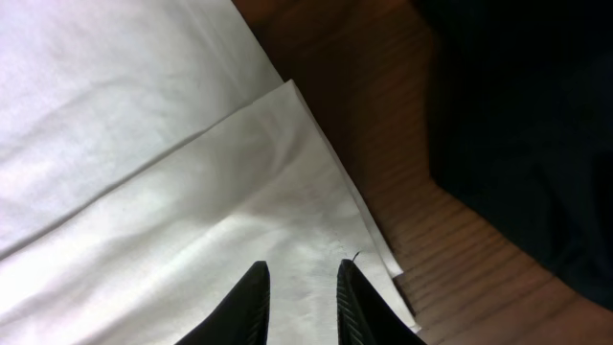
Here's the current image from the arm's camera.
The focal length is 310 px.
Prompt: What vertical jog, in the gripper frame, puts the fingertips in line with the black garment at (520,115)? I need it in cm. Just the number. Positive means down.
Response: -4.4

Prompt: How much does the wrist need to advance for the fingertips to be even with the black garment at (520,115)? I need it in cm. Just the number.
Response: 3.6

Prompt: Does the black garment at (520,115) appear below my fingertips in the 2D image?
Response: no

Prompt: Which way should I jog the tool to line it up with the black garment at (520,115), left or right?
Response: right

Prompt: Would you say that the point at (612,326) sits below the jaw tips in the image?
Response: yes

